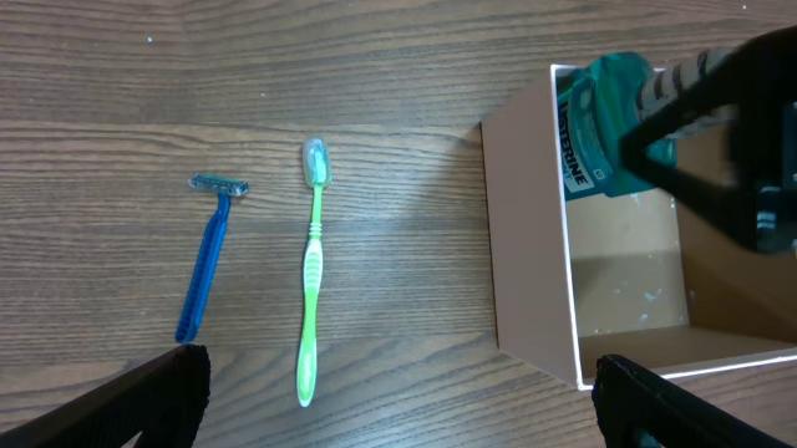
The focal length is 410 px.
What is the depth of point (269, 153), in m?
0.295
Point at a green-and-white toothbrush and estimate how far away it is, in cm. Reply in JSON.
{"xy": [314, 149], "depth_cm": 28.1}
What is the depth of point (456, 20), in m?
0.335
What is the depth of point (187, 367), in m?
0.086
